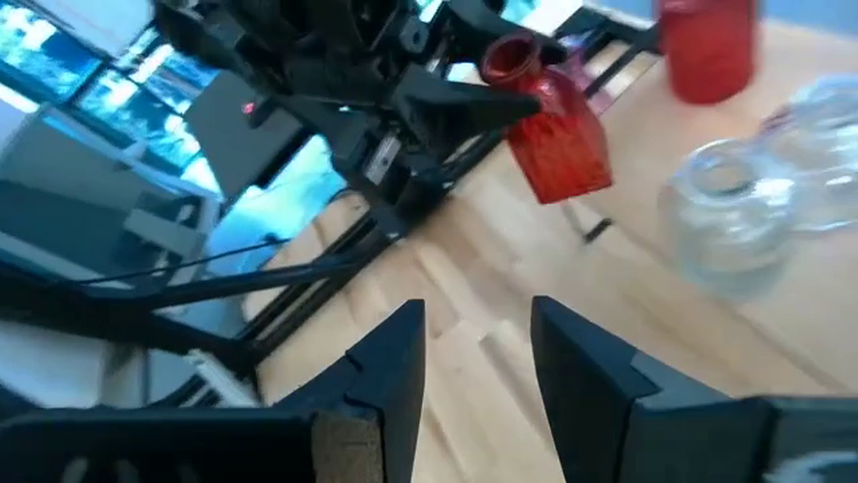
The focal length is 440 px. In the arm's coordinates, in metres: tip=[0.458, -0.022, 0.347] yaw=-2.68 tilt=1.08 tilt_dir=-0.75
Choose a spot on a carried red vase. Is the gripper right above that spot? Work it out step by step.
Carried red vase: pixel (558, 142)
Spot straight below the gripper: (686, 474)
Error right in the picture ≈ 0.007 m, after correcting for the viewing angle (in raw pixels, the point is left of the landing spot)
Error up in the picture ≈ 0.149 m
Picture right, in the arm's axes = (cos(yaw), sin(yaw)) = (cos(-2.68), sin(-2.68)) = (-0.895, -0.445)
Picture up, in the arm's axes = (-sin(yaw), cos(yaw)) = (0.445, -0.895)
Move = error right × picture right + error up × picture up = 0.007 × (-0.895, -0.445) + 0.149 × (0.445, -0.895) = (0.060, -0.136) m
Goal = tip + move = (0.458, -0.022) + (0.060, -0.136) = (0.518, -0.158) m
Length of the move = √(0.060² + (-0.136)²) = 0.149 m
Lined up (within 0.02 m)? 0.149 ≥ 0.02, so no
